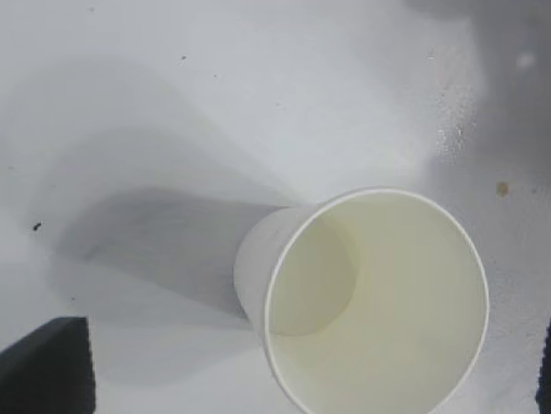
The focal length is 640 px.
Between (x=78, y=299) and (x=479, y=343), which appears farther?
(x=78, y=299)

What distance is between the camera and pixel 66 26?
0.219 metres

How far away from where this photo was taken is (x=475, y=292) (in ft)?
0.602

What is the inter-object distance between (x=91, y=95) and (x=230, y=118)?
47mm

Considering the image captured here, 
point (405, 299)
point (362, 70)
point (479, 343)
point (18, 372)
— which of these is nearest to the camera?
point (18, 372)

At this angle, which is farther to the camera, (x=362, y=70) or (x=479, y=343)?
(x=362, y=70)

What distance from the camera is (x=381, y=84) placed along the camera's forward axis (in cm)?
25.5

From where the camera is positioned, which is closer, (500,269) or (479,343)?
(479,343)

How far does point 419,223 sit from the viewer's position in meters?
0.197

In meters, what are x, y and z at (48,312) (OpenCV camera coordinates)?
(-0.075, 0.035, 0.222)

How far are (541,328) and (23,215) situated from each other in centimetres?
21.9

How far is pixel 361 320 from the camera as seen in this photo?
0.240 m

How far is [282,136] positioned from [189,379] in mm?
95

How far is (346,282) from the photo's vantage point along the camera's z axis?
252 millimetres

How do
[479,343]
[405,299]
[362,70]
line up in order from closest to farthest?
1. [479,343]
2. [405,299]
3. [362,70]

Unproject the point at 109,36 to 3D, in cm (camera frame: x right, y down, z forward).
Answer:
(-5.6, -5.7, 22.3)

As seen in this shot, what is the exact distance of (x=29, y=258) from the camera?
0.720 ft

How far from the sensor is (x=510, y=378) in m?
0.281

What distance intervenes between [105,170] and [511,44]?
17.5 centimetres

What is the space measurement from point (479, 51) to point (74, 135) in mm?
165

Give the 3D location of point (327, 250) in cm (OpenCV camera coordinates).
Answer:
(2.0, 1.7, 24.9)

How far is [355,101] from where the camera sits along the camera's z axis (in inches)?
9.90

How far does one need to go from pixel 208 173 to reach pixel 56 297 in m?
0.066
